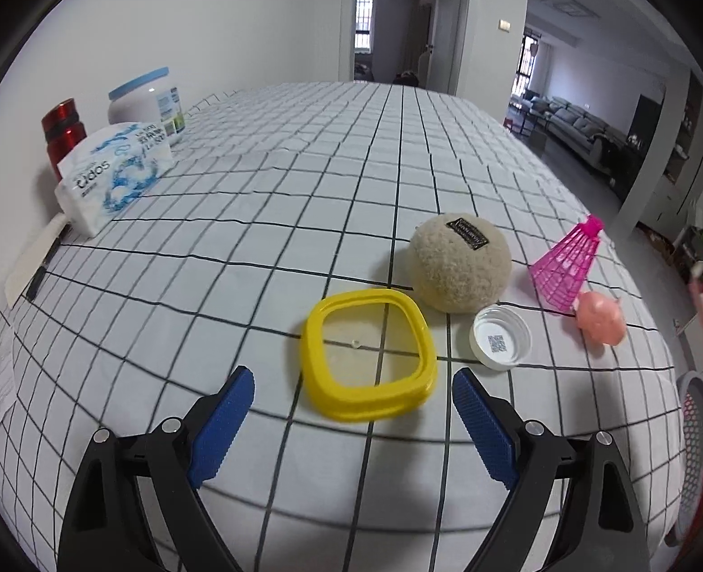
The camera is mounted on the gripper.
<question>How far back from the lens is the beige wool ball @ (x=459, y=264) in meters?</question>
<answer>0.143 m</answer>
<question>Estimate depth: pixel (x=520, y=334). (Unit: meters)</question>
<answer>0.152 m</answer>
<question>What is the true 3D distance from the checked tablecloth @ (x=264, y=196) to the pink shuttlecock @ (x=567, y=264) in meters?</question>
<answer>0.266 m</answer>
